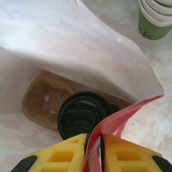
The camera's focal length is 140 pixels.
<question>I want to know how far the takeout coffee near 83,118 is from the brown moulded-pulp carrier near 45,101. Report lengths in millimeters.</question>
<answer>133 millimeters</answer>
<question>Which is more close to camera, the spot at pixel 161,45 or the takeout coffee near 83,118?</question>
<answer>the takeout coffee near 83,118</answer>
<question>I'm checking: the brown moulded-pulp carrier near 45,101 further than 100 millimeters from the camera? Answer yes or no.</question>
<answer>yes</answer>
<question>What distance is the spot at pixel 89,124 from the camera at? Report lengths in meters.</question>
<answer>0.186 meters</answer>
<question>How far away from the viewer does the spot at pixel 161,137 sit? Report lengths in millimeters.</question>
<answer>286 millimeters</answer>
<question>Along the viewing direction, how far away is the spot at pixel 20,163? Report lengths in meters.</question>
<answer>0.060 meters</answer>
